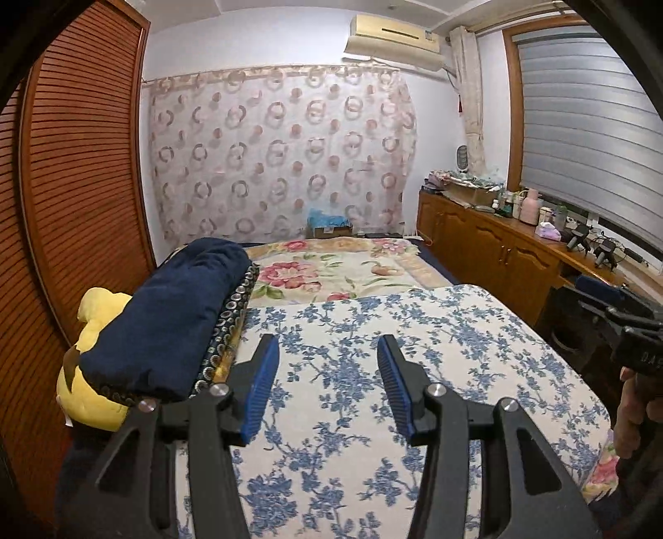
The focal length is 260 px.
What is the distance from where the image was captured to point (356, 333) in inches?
16.68

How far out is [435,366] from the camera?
13.68 inches

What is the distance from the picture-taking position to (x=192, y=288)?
1.038 ft

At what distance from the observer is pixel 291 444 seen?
0.792 feet

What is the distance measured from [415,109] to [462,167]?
2.366ft

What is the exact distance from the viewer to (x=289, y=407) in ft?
0.95

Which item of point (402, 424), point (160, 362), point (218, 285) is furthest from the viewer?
point (218, 285)

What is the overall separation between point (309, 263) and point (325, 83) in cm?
159.5

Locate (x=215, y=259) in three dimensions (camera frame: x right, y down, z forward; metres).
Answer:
(-0.180, -0.024, 0.373)

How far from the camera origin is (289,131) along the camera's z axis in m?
1.85

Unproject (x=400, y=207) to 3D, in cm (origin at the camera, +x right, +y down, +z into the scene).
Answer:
(66.2, -63.4, 227.6)

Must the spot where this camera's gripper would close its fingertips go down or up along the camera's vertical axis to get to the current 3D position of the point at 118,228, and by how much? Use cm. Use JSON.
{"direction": "up", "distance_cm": 24.1}

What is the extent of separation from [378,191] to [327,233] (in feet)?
2.11

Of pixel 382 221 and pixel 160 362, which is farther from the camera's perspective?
pixel 382 221

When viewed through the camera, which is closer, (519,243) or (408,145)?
(519,243)

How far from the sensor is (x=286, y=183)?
80.55 inches

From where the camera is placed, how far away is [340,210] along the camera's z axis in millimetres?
2226

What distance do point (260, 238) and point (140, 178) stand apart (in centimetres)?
129.6

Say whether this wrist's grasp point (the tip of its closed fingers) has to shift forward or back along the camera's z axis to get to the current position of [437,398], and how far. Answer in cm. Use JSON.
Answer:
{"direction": "back", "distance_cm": 6.1}

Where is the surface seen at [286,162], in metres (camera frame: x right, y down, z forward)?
(-0.360, -0.942, 1.968)

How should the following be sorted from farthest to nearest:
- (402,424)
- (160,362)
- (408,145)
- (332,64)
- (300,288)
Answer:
(408,145) → (332,64) → (300,288) → (160,362) → (402,424)

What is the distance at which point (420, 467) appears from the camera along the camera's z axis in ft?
0.68

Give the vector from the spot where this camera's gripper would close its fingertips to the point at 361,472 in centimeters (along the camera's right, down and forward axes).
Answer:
(3.3, 17.5, 8.0)

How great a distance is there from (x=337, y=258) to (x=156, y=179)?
179.0 centimetres

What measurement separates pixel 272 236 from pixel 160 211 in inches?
43.87

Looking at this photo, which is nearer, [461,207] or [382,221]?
[461,207]

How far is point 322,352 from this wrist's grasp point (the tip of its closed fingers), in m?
0.27
